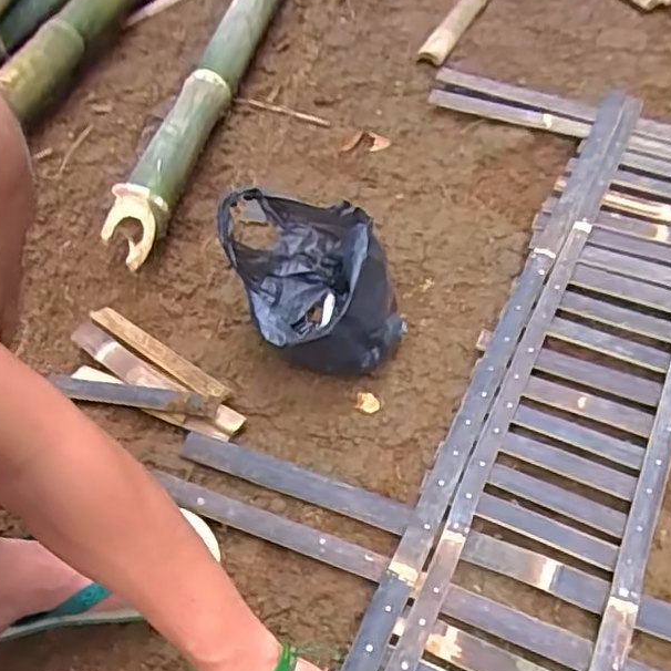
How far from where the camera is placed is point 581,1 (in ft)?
4.17

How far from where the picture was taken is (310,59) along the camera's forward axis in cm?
121.4

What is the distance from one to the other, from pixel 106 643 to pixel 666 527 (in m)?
0.54

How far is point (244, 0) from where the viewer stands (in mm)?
1209

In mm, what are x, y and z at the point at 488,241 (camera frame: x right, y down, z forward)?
(199, -117, 901)

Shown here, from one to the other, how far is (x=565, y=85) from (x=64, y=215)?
0.76 m

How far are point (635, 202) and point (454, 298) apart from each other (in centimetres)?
28.1

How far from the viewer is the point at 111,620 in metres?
0.59

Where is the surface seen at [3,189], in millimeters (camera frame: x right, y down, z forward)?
(-180, -77, 386)

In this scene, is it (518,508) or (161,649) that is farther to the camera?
(518,508)

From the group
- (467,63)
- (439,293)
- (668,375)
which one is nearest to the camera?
(668,375)

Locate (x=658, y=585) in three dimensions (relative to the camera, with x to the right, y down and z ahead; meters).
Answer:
(0.304, 0.235, 0.615)

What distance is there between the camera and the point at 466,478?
656 mm

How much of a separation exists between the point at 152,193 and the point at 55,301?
0.18m

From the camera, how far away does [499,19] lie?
1256mm

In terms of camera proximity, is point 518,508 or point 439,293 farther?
point 439,293

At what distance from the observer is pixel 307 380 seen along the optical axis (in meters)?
0.77

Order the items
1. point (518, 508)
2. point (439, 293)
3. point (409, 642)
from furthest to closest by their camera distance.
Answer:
1. point (439, 293)
2. point (518, 508)
3. point (409, 642)

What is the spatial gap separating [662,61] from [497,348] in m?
0.67

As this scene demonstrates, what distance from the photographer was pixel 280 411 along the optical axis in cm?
74.5

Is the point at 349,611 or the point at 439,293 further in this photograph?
the point at 439,293

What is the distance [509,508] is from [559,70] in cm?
78.5

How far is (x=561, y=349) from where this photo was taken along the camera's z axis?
2.528ft
